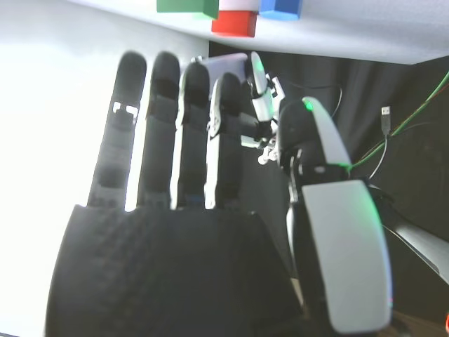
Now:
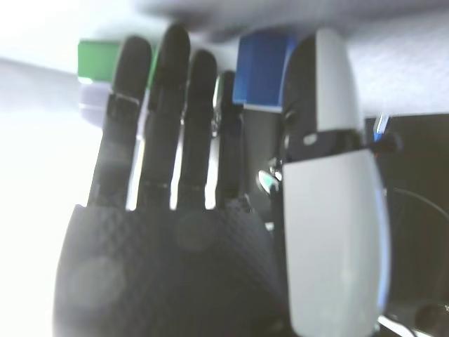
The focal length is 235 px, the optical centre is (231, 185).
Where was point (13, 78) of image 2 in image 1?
[104, 26]
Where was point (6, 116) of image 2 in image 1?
[100, 58]
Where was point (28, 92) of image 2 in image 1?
[115, 38]
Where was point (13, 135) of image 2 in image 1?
[104, 74]
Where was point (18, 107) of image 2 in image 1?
[108, 51]
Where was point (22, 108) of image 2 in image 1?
[110, 51]
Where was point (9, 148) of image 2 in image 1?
[102, 85]
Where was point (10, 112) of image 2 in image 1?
[102, 55]
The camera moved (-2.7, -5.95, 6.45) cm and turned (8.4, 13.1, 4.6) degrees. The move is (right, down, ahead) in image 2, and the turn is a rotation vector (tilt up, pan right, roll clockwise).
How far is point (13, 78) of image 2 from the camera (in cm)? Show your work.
In image 1: (104, 26)
Lens distortion: too large to triangulate
Depth by eye ≈ 38.0 cm
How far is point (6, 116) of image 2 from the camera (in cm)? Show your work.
In image 1: (100, 58)
Lens distortion: too large to triangulate
Depth by eye ≈ 38.4 cm
